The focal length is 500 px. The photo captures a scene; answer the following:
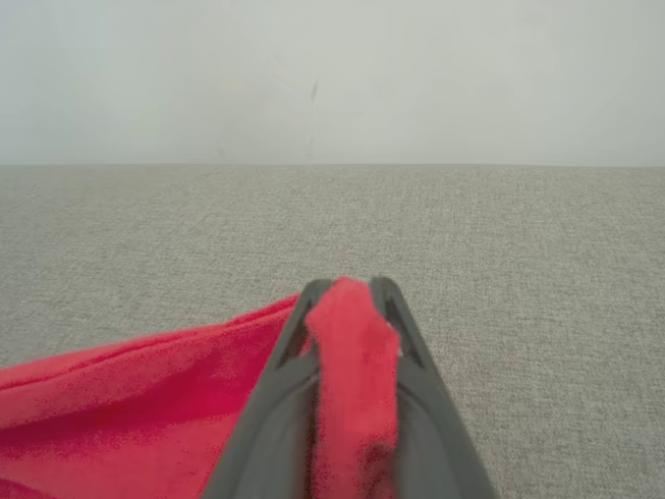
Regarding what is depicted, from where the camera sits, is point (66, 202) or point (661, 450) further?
point (66, 202)

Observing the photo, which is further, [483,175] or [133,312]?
[483,175]

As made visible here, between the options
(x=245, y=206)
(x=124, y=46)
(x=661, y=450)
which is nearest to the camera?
(x=661, y=450)

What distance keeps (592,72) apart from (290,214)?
0.334 m

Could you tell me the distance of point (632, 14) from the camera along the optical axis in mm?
418

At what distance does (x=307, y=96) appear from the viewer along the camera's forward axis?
525 mm

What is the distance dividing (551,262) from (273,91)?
37.9cm

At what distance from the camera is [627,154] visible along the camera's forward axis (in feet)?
1.571

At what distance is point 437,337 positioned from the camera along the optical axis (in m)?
0.198

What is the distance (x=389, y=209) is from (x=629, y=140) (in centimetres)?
32.1

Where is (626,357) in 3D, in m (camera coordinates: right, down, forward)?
(0.112, 0.041, 0.179)

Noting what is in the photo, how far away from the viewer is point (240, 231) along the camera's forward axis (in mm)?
286

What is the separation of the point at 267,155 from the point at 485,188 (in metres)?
0.316

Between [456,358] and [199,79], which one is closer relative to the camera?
[456,358]

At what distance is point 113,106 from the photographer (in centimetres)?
57.8

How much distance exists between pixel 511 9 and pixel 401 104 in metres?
0.129

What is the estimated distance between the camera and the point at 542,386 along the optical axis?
0.567 ft

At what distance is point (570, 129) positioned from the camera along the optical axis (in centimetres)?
48.2

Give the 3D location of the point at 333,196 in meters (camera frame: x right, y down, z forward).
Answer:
(0.001, -0.034, 0.321)

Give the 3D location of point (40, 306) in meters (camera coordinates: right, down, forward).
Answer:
(-0.138, 0.027, 0.243)

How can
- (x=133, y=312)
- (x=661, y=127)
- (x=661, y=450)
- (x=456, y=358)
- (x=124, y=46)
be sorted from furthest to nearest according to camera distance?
(x=124, y=46) > (x=661, y=127) > (x=133, y=312) > (x=456, y=358) > (x=661, y=450)

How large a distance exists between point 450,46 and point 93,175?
0.327 m

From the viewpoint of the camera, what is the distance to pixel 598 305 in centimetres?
20.4
